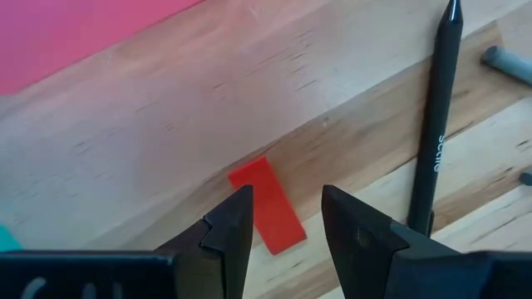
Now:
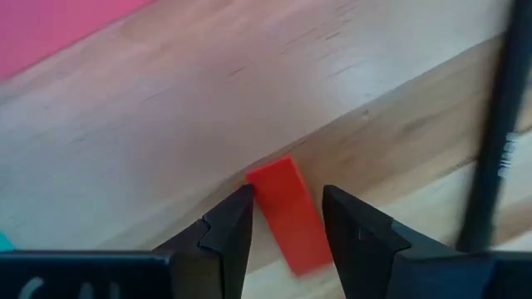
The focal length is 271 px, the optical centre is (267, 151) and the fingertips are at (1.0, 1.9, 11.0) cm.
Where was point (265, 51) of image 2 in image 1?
[242, 69]
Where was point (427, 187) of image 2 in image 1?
[378, 181]
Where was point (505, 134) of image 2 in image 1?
[437, 136]
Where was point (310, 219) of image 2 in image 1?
[284, 209]
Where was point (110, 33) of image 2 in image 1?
[107, 54]
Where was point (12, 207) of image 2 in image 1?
[15, 205]
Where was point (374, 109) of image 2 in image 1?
[333, 116]
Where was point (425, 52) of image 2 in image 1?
[372, 70]
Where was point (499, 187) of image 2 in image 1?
[435, 180]
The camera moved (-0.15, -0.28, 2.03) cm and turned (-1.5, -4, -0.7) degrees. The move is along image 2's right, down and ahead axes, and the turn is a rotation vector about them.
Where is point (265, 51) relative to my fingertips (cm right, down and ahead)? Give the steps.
Same point in image 1: (242, 69)
Lens distortion: small
Without the rotation = (242, 69) rotated by (1.5, 4, 0.7) degrees = (262, 61)
Disparity in y = 61 - 51 = 10 px
Pixels from centre = 61 - 151 = -90 px
Depth = (focal length * move down - pixels from centre * move ahead) / disparity = (271 * (-0.28) - (-90) * 2.03) / 10 = (-75.88 - (-182.7)) / 10 = 106.82 / 10 = 10.7 cm
Right of the camera = (x - centre x) * depth / focal length = (265 - 267) * 10.7 / 271 = -0.1 cm
Down from the camera = (y - centre y) * depth / focal length = (51 - 151) * 10.7 / 271 = -3.9 cm
From the fingertips = (right, down, depth) - fingertips = (-0.1, -3.9, 10.7) - (1.0, 1.9, 11.0) = (-1.1, -5.8, -0.3) cm
Would the fingertips close on that exact spot? no
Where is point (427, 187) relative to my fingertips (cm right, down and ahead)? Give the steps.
Same point in image 1: (378, 181)
Lens distortion: small
Without the rotation = (378, 181) rotated by (1.5, 4, 0.7) degrees = (400, 176)
Disparity in x = 400 - 427 = -27 px
Pixels from centre = 400 - 267 = 133 px
Depth = (focal length * move right - pixels from centre * move ahead) / disparity = (271 * (-0.15) - 133 * 2.03) / (-27) = (-40.65 - 269.99) / (-27) = -310.64 / (-27) = 11.5 cm
Right of the camera = (x - centre x) * depth / focal length = (427 - 267) * 11.5 / 271 = 6.8 cm
Down from the camera = (y - centre y) * depth / focal length = (187 - 151) * 11.5 / 271 = 1.5 cm
From the fingertips = (right, down, depth) - fingertips = (6.8, 1.5, 11.5) - (1.0, 1.9, 11.0) = (5.8, -0.4, 0.5) cm
Would the fingertips close on that exact spot? no
